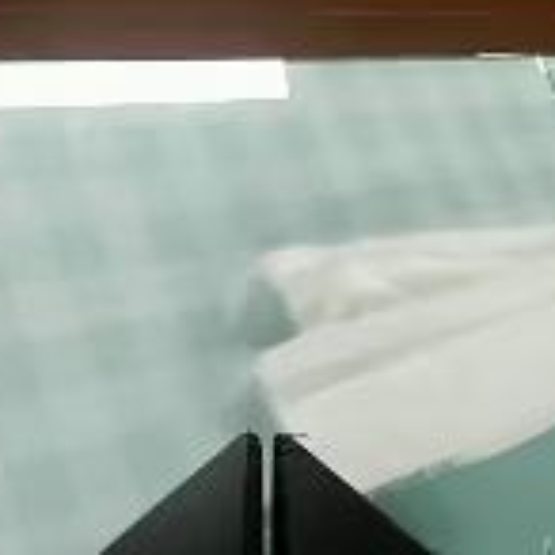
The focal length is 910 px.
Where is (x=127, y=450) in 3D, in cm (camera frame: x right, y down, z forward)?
(-9.8, 11.3, 59.0)

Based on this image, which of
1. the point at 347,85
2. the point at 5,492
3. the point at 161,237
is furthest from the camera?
the point at 347,85

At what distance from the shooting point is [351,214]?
0.789m

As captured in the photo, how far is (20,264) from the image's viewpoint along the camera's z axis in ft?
2.005

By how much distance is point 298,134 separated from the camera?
0.800 metres

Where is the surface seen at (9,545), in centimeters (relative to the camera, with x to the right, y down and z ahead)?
(-15.7, 15.7, 52.7)

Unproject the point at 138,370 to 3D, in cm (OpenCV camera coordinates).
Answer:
(-9.4, 6.3, 62.0)

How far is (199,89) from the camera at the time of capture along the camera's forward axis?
0.765 meters

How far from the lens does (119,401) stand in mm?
602

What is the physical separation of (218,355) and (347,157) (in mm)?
252

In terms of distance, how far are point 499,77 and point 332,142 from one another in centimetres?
27.5

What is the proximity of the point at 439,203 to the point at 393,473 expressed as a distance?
0.276 m

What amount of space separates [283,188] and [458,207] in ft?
0.637

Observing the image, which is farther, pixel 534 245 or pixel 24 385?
pixel 534 245

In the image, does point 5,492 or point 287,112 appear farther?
point 287,112

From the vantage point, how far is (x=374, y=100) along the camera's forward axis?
34.29 inches

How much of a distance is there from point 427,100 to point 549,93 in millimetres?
195

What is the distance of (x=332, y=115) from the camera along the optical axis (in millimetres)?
834

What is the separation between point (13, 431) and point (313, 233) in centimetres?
30.6

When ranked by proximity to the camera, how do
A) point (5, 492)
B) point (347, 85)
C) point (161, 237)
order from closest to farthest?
point (5, 492) → point (161, 237) → point (347, 85)

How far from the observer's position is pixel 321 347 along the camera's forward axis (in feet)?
2.312

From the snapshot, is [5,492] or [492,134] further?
[492,134]

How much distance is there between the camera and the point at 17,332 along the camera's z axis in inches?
23.15
